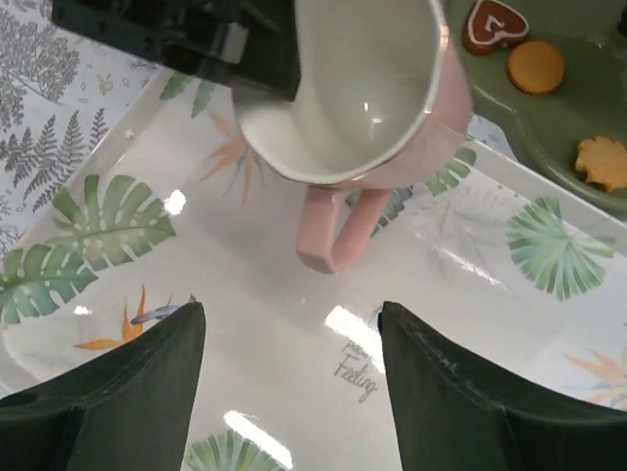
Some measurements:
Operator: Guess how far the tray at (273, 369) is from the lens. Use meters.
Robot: 0.297 meters
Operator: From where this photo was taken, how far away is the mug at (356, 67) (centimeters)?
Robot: 21.0 centimeters
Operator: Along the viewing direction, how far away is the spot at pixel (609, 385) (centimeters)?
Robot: 30.0 centimeters
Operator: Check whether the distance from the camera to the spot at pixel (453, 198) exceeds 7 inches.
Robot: Yes
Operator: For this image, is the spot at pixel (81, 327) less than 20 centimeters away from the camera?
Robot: No
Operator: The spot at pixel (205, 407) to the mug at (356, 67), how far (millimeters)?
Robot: 217 millimeters
